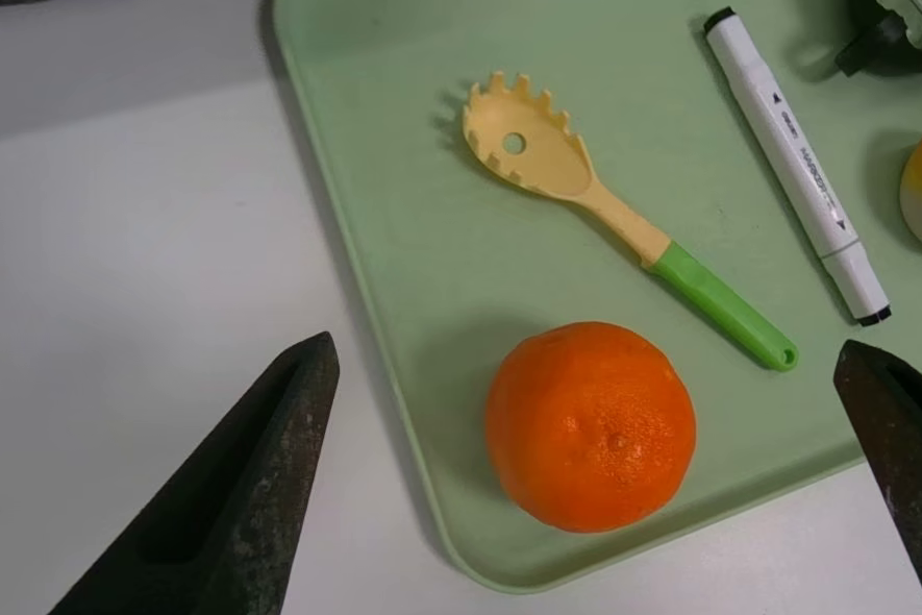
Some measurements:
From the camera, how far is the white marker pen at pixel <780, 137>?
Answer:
28.8 cm.
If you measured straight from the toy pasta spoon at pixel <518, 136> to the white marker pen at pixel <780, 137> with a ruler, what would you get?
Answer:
11.3 cm.
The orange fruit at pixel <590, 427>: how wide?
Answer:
6.8 cm.
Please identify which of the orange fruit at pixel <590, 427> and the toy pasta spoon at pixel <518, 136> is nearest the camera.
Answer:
The orange fruit.
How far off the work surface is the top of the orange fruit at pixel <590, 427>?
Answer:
7.5 cm.
